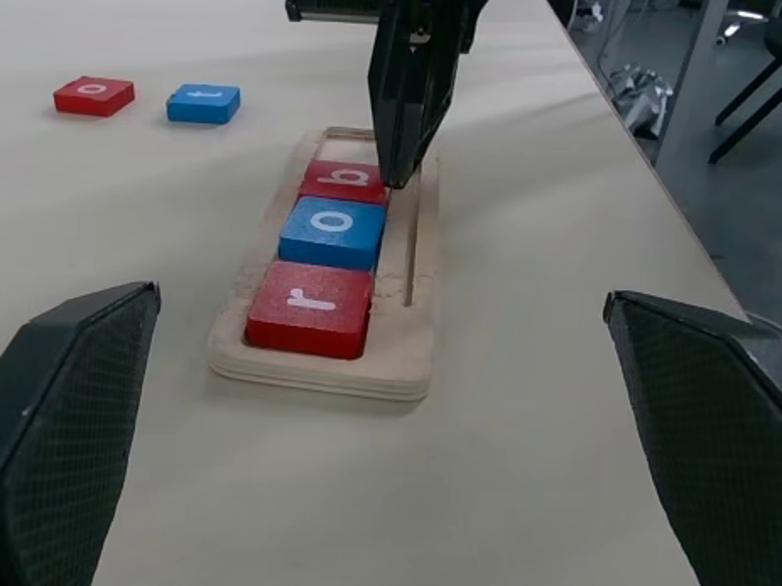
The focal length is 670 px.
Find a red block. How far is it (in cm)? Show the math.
Pixel: (309, 308)
Opposite edges: (254, 302), (366, 317)
Size in the image = sqrt((366 - 254)**2 + (317 - 302)**2) = 113 px
Physical size ~ 3.0 cm
Distance = focal length * physical size / size in the image = 670 * 3.0 / 113 = 17.8 cm
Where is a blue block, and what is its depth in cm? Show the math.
Pixel: (328, 232)
Opposite edges: (284, 226), (380, 239)
Size in the image = sqrt((380 - 284)**2 + (239 - 226)**2) = 97 px
Physical size ~ 3.0 cm
Distance = focal length * physical size / size in the image = 670 * 3.0 / 97 = 20.7 cm
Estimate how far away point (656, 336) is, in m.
0.087
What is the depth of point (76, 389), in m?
0.070
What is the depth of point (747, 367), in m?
0.068
